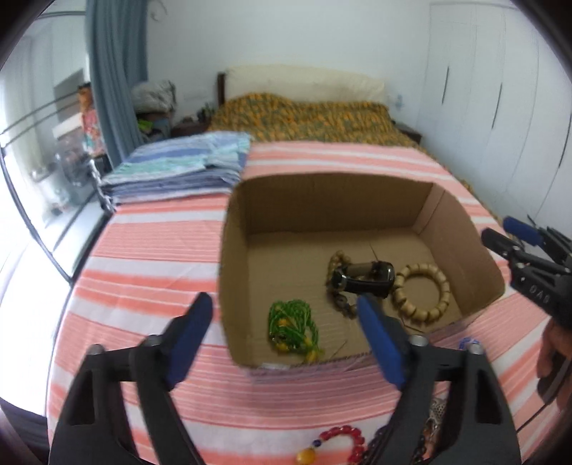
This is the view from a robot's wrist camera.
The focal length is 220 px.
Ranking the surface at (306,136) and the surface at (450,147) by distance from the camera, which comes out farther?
Farther: the surface at (450,147)
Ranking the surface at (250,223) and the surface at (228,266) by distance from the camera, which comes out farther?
Farther: the surface at (250,223)
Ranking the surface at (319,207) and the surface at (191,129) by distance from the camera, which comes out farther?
Farther: the surface at (191,129)
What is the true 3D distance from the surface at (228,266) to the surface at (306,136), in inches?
The distance is about 59.4 inches.
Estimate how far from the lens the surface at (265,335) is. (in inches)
That's 8.2 inches.
